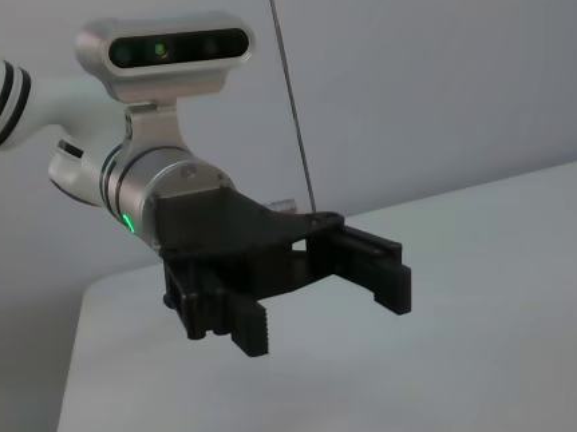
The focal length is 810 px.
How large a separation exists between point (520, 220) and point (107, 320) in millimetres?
389

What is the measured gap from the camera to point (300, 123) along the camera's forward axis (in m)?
0.856

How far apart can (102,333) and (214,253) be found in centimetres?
35.1

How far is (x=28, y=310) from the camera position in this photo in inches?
33.06

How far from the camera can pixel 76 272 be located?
84.0 centimetres

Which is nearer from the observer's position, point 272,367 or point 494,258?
point 272,367

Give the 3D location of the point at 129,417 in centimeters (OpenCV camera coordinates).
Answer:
(-10.7, 13.6, 54.5)

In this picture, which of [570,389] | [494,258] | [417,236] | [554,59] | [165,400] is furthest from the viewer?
[554,59]

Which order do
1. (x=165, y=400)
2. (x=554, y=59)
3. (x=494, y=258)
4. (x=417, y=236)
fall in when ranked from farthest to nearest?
(x=554, y=59)
(x=417, y=236)
(x=494, y=258)
(x=165, y=400)

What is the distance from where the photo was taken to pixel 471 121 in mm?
882

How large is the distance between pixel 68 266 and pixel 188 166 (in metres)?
0.443

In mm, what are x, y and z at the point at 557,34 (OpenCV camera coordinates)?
(283, -192, 865)

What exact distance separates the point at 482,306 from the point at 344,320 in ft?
0.339

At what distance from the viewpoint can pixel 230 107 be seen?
837 mm

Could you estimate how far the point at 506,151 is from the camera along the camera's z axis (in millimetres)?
899

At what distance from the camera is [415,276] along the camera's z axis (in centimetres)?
68.5

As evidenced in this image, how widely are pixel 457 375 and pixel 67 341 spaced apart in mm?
478

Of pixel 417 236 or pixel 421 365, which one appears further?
pixel 417 236

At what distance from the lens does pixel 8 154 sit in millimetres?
793

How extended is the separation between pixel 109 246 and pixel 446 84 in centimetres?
39.5

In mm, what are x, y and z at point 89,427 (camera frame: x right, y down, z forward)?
(-134, 142, 546)

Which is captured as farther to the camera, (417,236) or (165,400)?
(417,236)

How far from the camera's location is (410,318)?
23.98 inches
